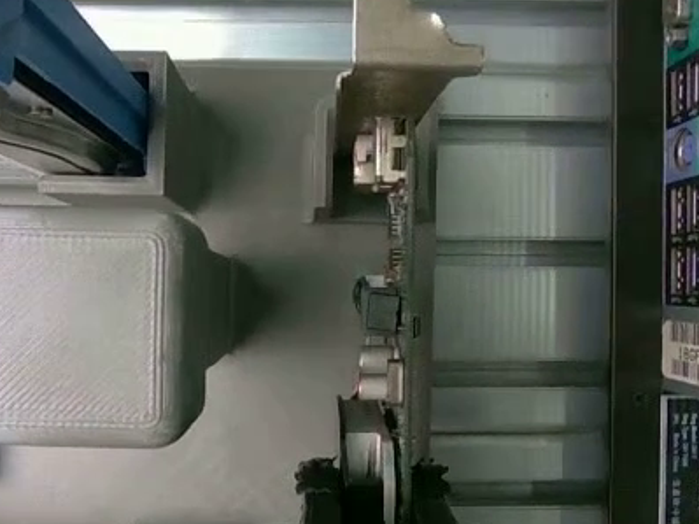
What's the depth to the spot at pixel (272, 70)?
(a) 127 mm
(b) 72 mm
(c) 224 mm
c
Give me the depth of the spot at pixel (144, 360).
(a) 187 mm
(b) 50 mm
(c) 77 mm
(d) 120 mm
c
Any idea how far the spot at pixel (272, 70) is from the spot at pixel (63, 46)?
(a) 63 mm
(b) 37 mm
(c) 21 mm
(d) 108 mm
d
